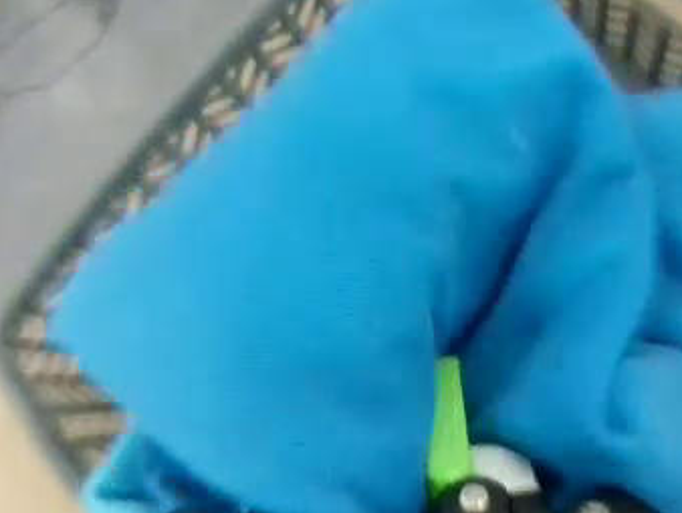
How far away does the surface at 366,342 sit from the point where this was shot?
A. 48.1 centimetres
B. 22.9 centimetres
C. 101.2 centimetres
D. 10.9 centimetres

D

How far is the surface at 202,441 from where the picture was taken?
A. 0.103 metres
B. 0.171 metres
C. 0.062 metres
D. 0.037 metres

A

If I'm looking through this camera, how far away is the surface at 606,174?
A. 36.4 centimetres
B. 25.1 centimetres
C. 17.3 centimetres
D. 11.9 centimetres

D

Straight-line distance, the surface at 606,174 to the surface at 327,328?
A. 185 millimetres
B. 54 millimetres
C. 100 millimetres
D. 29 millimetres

B

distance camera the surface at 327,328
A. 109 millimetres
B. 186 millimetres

A

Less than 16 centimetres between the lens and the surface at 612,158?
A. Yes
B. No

A

